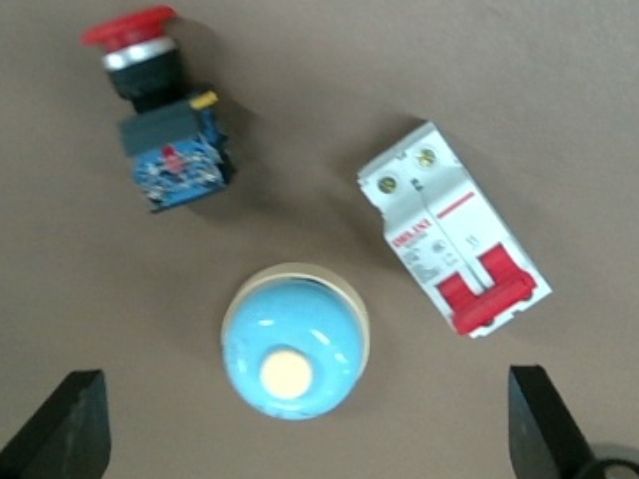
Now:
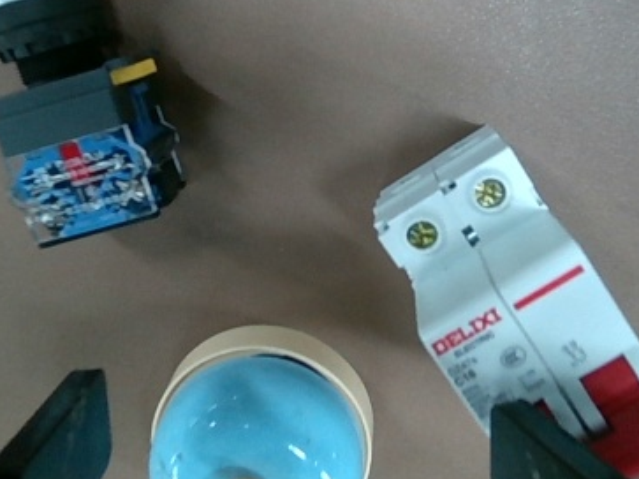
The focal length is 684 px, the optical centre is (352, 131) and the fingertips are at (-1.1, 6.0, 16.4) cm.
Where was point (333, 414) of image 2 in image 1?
[340, 311]
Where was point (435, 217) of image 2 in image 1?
[395, 174]
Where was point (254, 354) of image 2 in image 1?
[288, 279]
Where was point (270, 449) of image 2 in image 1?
[300, 332]
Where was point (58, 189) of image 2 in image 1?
[161, 175]
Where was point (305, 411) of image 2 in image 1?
[321, 309]
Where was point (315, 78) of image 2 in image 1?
[318, 96]
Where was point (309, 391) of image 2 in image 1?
[323, 298]
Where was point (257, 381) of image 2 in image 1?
[290, 293]
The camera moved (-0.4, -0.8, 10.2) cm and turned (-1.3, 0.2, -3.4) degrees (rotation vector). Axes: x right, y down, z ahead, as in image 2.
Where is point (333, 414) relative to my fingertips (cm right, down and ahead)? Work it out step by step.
Same point in image 1: (340, 311)
Lens distortion: small
Without the rotation = (340, 311) rotated by (1.3, -0.2, 3.4) degrees = (328, 293)
Shift in y = 293 - 414 = -121 px
Pixels from centre = 293 - 131 = 162 px
Depth = (focal length × move down - pixels from centre × move ahead) / shift = (684 × (-0.8) - 162 × 10.2) / (-121) = (-547.2 - 1652.4) / (-121) = -2199.6 / (-121) = 18.2 cm
Right of the camera = (x - centre x) × depth / focal length = (333 - 352) × 18.2 / 684 = -0.5 cm
Down from the camera = (y - centre y) × depth / focal length = (414 - 131) × 18.2 / 684 = 7.5 cm
From the fingertips = (right, down, depth) - fingertips = (-0.5, 7.5, 18.2) - (-1.1, 6.0, 16.4) = (0.6, 1.5, 1.8) cm
Is that point where the fingertips would close? no
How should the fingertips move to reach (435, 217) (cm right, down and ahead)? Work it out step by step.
Same point in image 1: (395, 174)
Lens distortion: small
Without the rotation = (395, 174) rotated by (1.3, -0.2, 3.4) degrees = (390, 161)
Shift in y = 161 - 217 = -56 px
Pixels from centre = 161 - 131 = 30 px
Depth = (focal length × move down - pixels from centre × move ahead) / shift = (684 × (-0.8) - 30 × 10.2) / (-56) = (-547.2 - 306) / (-56) = -853.2 / (-56) = 15.2 cm
Right of the camera = (x - centre x) × depth / focal length = (435 - 352) × 15.2 / 684 = 1.8 cm
Down from the camera = (y - centre y) × depth / focal length = (217 - 131) × 15.2 / 684 = 1.9 cm
From the fingertips = (right, down, depth) - fingertips = (1.8, 1.9, 15.2) - (-1.1, 6.0, 16.4) = (2.9, -4.1, -1.2) cm
Is that point where the fingertips would close? no
